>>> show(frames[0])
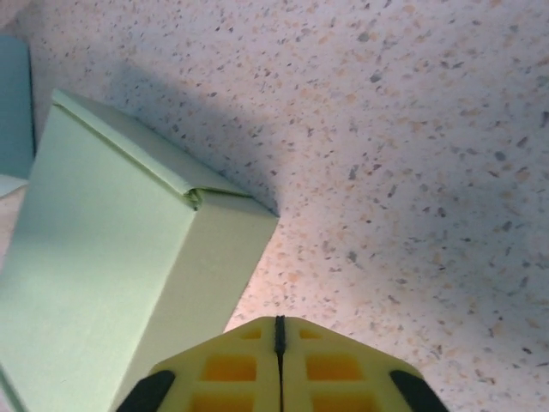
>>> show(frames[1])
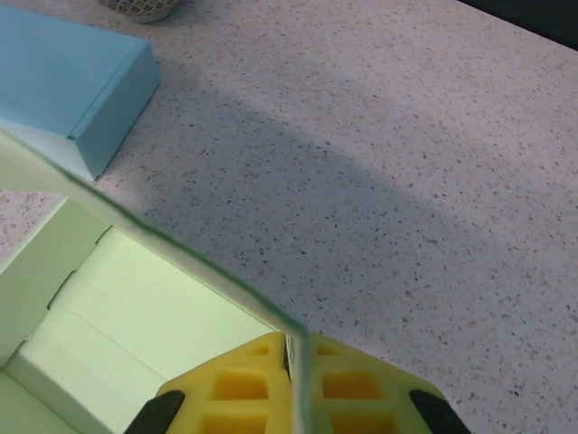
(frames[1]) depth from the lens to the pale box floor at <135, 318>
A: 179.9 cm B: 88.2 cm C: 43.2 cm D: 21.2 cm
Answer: D: 21.2 cm
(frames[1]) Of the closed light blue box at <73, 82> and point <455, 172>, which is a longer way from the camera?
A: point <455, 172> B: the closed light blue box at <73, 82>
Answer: A: point <455, 172>
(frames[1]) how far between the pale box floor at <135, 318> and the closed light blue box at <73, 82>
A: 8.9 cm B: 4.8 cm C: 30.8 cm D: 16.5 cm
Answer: D: 16.5 cm
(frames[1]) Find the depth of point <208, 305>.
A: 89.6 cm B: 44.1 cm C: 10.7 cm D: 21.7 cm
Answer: D: 21.7 cm
